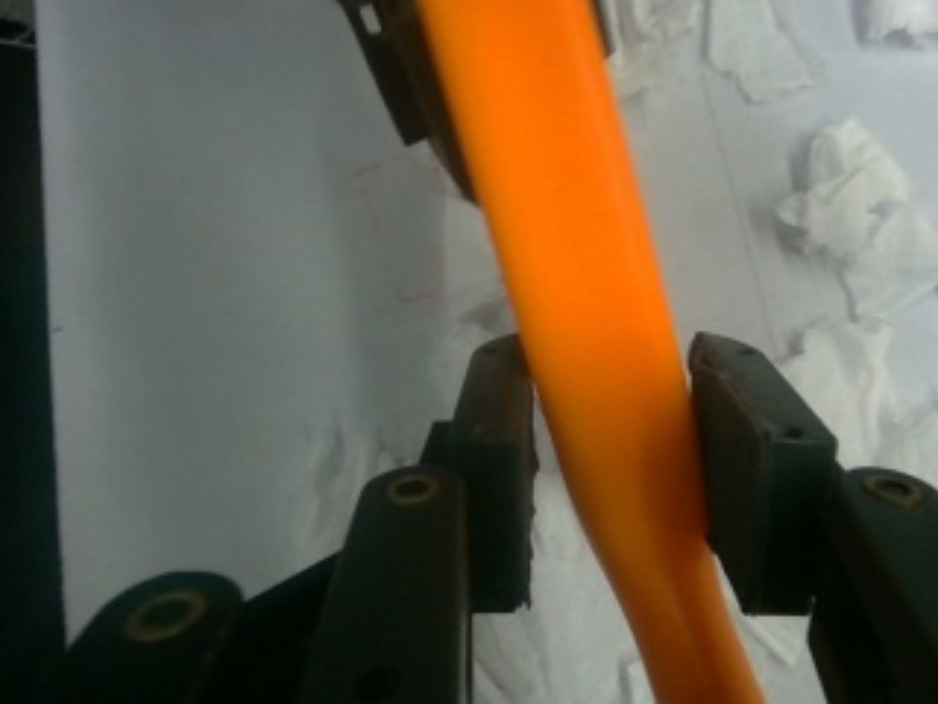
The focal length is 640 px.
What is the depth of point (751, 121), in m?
0.211
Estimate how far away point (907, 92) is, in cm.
22.2
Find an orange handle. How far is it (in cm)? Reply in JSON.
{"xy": [517, 48], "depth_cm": 8.0}
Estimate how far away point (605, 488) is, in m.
0.091
